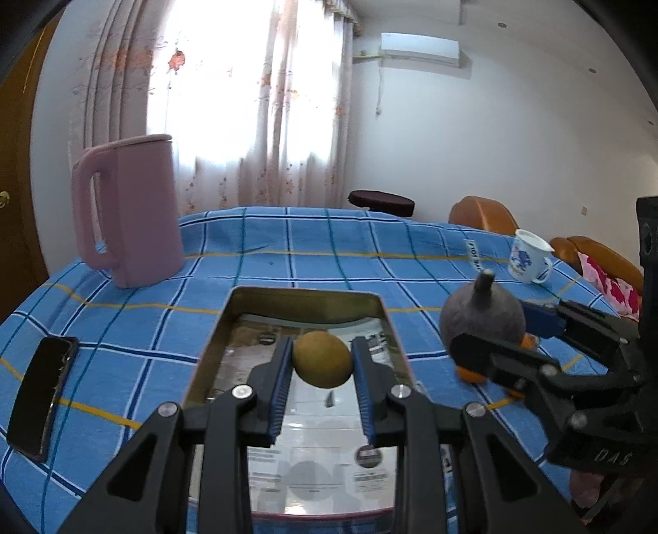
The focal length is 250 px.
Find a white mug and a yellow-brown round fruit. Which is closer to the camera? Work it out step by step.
White mug: at (531, 253), depth ≈ 38.6 cm
Yellow-brown round fruit: at (320, 358), depth ≈ 10.3 cm
Depths: 10.3 < 38.6
Answer: yellow-brown round fruit
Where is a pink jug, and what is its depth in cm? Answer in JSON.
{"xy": [135, 192], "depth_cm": 25.0}
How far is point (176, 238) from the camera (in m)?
0.338
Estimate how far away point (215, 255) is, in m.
0.395
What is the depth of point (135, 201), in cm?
25.5
